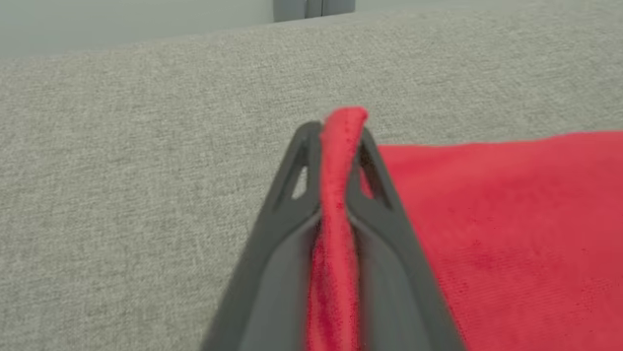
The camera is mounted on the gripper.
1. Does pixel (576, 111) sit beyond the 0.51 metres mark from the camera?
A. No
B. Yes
A
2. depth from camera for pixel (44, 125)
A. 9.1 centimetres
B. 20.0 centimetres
B
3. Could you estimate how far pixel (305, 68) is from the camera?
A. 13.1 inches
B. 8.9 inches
B
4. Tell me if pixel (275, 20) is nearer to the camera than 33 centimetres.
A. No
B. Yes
A
